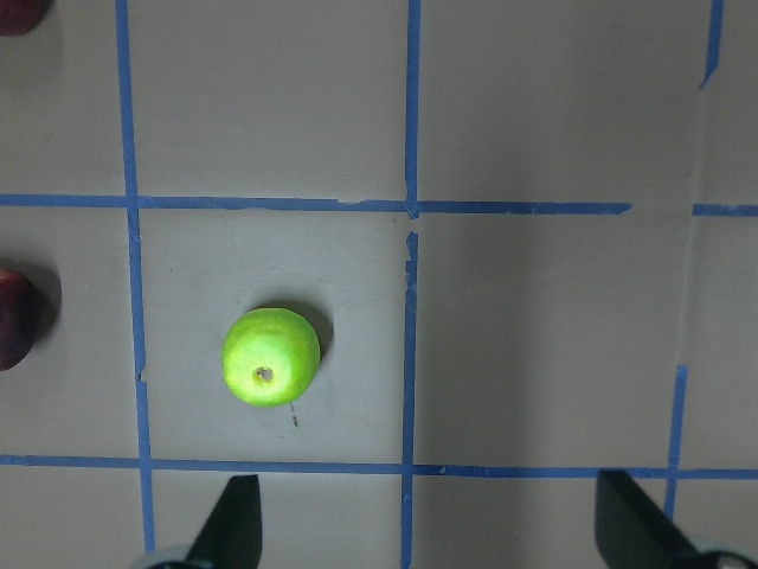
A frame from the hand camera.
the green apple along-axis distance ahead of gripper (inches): 10.2
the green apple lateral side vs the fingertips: left
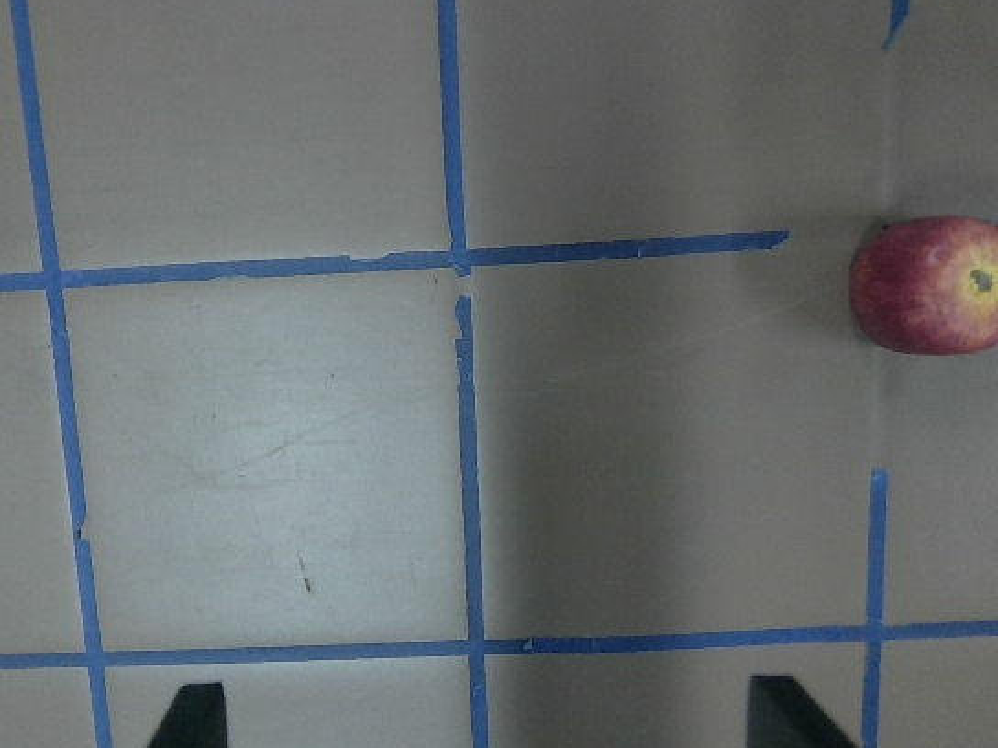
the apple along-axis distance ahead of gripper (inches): 10.9
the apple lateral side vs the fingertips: right
